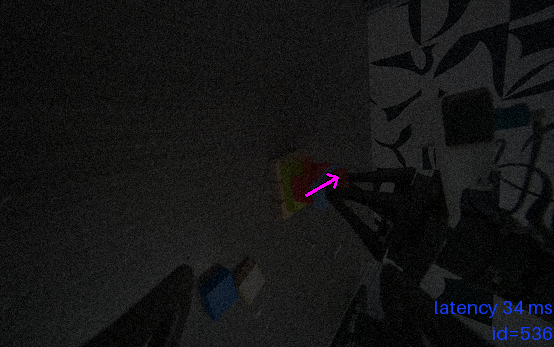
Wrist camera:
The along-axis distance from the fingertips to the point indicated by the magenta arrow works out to 126 mm.
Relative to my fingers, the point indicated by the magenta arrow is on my right.
